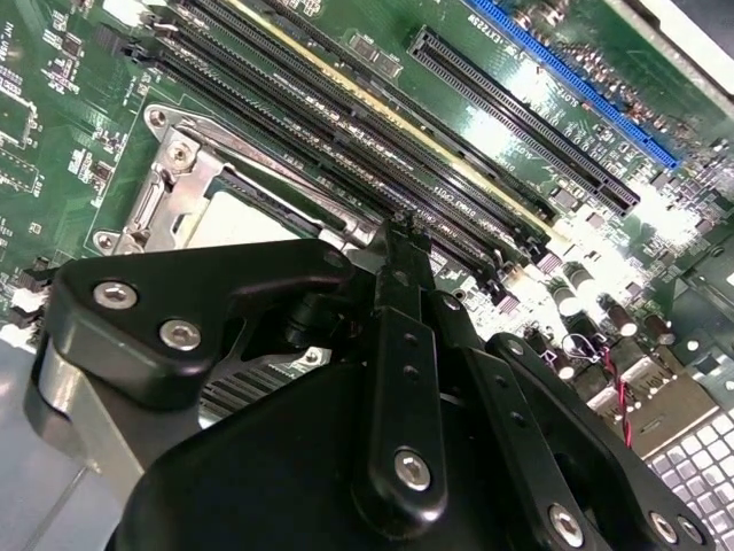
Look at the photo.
### distance camera point (116, 118)
(Unit: metres)
around 0.153m

### distance camera point (304, 62)
(Unit: metres)
around 0.140m

### distance camera point (228, 142)
(Unit: metres)
around 0.153m

### distance camera point (83, 77)
(Unit: metres)
around 0.148m

### distance camera point (141, 232)
(Unit: metres)
around 0.167m

